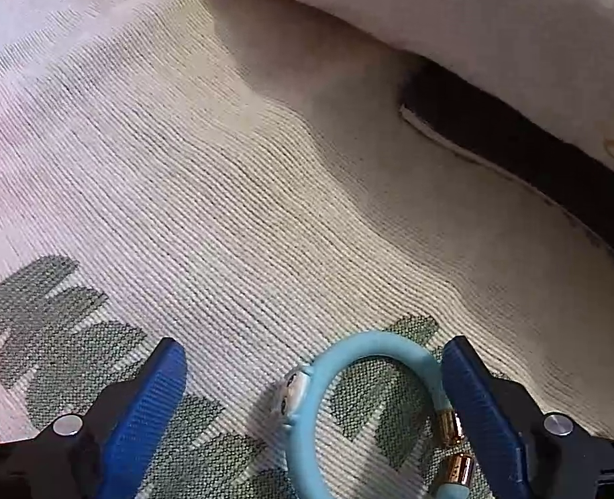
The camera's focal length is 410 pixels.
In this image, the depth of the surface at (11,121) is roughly 5 inches.
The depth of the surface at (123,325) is 4 inches.
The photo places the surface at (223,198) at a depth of 5 inches.
